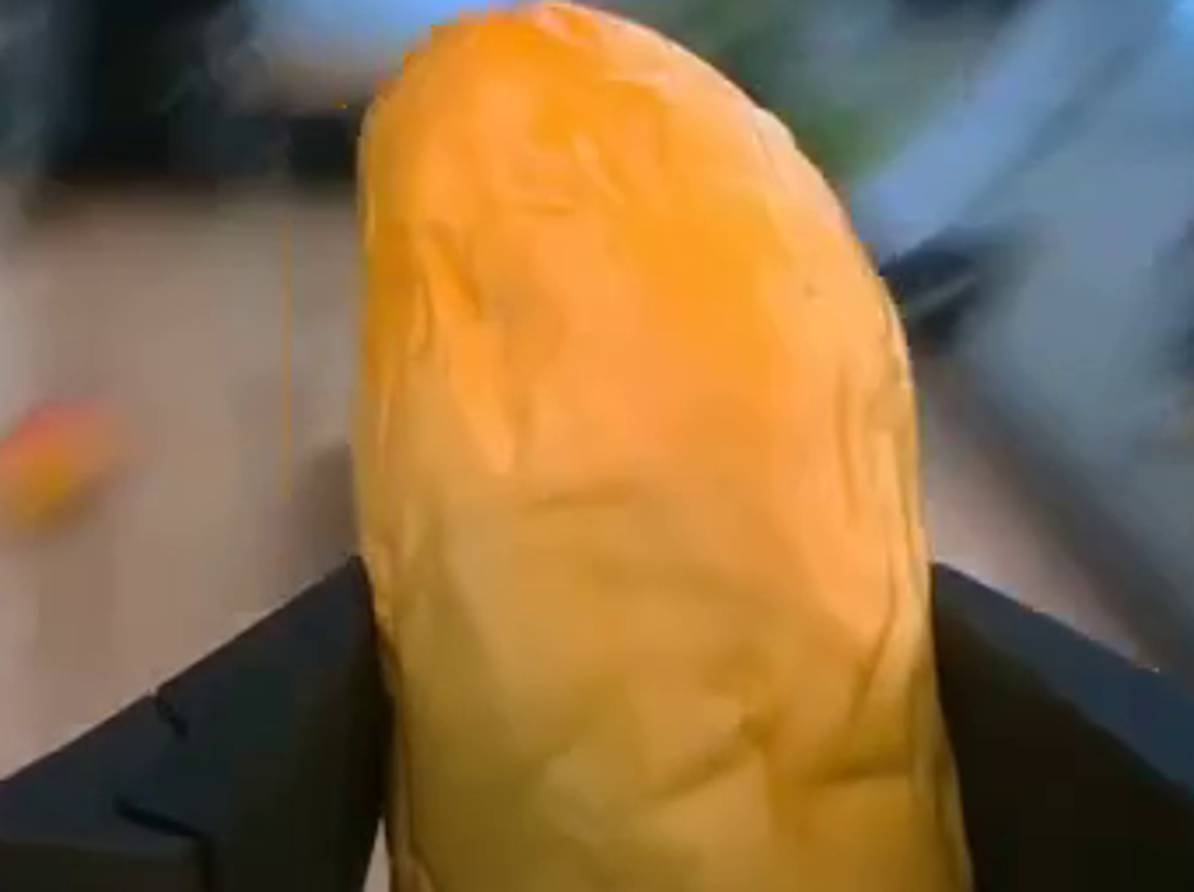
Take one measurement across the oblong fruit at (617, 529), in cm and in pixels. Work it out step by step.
Physical size ~ 4.7 cm
Edges: (361, 555), (919, 499)
Size in the image = sqrt((919 - 361)**2 + (555 - 499)**2) = 561 px
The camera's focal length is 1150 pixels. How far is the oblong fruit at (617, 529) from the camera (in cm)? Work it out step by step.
Depth = focal length * physical size / size in the image = 1150 * 4.7 / 561 = 9.6 cm
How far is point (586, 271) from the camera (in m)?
0.096
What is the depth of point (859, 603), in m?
0.088
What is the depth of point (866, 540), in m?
0.091
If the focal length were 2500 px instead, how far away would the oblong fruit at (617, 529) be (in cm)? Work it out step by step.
Depth = focal length * physical size / size in the image = 2500 * 4.7 / 561 = 20.9 cm
